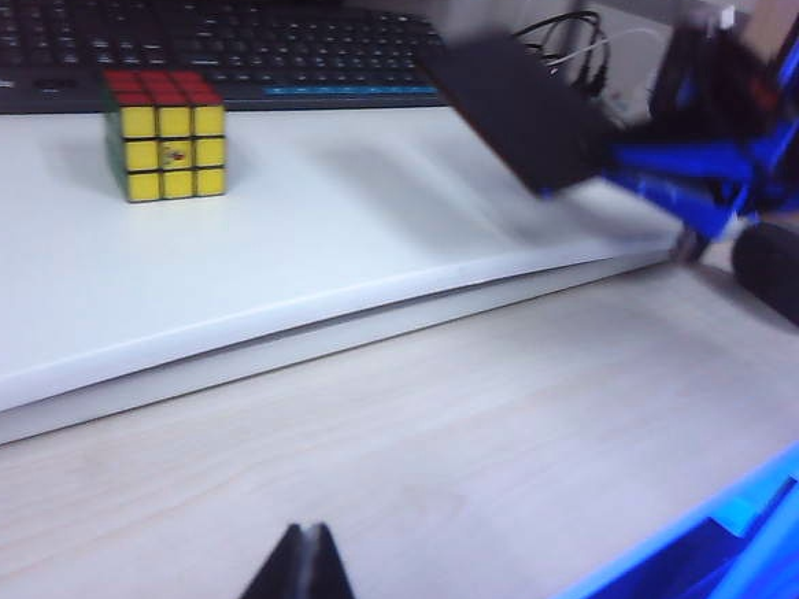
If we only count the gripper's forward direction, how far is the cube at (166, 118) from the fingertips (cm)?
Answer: Looking down the gripper's axis, the fingertips are behind the cube at (166, 118) by 27.8 cm.
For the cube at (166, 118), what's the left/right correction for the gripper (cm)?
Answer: To be in line with the cube at (166, 118), the fingertips should slide 10.6 cm to the left.
